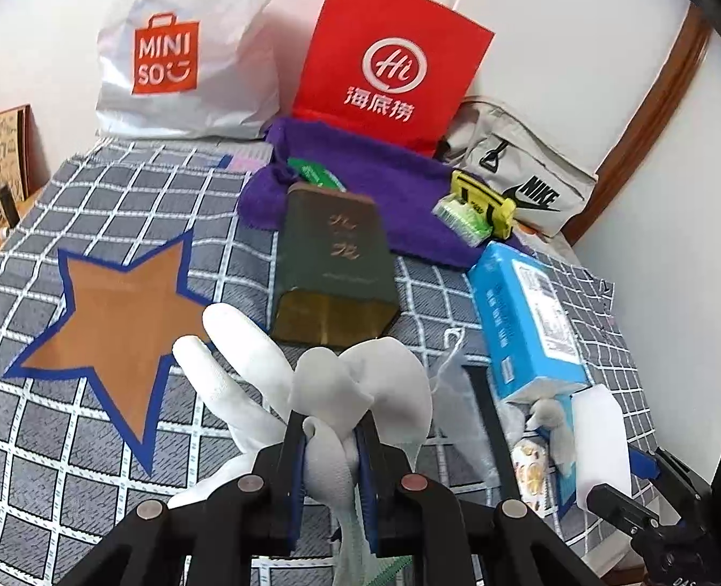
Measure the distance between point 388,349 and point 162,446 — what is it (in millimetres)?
143

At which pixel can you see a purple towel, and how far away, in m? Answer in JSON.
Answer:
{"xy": [388, 189], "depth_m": 0.429}

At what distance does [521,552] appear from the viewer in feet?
0.154

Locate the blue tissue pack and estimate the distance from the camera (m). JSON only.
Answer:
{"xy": [523, 312], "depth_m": 0.278}

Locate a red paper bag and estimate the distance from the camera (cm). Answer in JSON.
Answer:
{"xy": [388, 70], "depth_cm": 37.7}

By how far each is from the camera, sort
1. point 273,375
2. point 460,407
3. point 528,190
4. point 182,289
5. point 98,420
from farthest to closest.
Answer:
1. point 528,190
2. point 460,407
3. point 182,289
4. point 98,420
5. point 273,375

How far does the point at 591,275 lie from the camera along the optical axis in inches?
22.78

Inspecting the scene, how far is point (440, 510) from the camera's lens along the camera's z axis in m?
0.062

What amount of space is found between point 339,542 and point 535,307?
26.0 cm

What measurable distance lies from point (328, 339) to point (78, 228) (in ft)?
0.850

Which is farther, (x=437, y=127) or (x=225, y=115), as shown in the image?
(x=437, y=127)

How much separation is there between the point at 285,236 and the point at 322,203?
0.159ft

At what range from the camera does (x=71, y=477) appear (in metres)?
0.112

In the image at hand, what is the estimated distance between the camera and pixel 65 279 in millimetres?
184

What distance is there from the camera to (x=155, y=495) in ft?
0.435

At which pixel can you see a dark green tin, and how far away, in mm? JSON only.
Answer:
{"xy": [335, 264], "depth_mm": 211}

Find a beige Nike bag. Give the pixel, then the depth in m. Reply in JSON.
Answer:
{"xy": [523, 178], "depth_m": 0.497}

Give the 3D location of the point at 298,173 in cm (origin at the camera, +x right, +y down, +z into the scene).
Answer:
(-6.4, -13.1, 33.7)

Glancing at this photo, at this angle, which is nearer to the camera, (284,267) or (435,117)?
(284,267)

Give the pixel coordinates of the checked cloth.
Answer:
(13, 447)

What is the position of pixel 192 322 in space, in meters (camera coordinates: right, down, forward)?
(-0.118, 0.018, 0.211)

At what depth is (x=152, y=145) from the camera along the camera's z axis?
0.325 meters

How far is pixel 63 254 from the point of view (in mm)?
196
